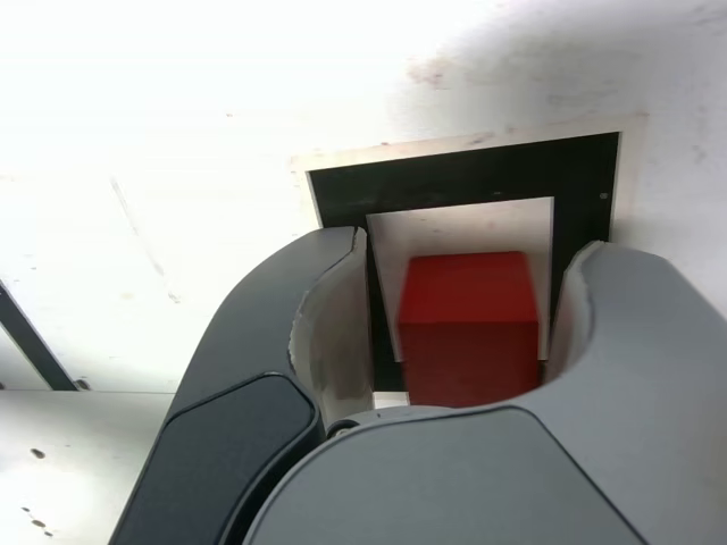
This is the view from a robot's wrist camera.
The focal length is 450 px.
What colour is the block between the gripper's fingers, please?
Red
How far is pixel (573, 206) from where the picture was taken? In mm, please.
142 millimetres
what depth is the red cube at (468, 323) at
In mm, please.
127 millimetres
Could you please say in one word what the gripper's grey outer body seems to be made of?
Plastic
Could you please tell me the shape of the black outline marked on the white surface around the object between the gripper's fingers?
A square
